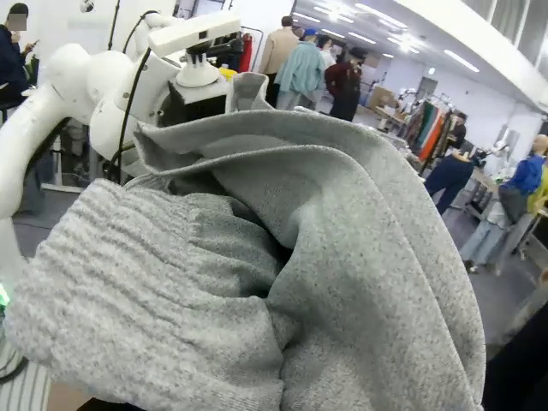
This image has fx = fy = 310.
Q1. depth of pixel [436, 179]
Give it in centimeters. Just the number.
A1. 272.3

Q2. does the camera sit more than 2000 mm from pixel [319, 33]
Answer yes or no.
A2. Yes

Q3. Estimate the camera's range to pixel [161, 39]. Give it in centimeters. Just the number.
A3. 19.4

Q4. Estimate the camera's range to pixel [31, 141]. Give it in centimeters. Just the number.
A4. 54.6

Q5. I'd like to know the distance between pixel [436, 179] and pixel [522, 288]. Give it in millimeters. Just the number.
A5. 1887

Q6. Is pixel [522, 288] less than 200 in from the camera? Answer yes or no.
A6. Yes

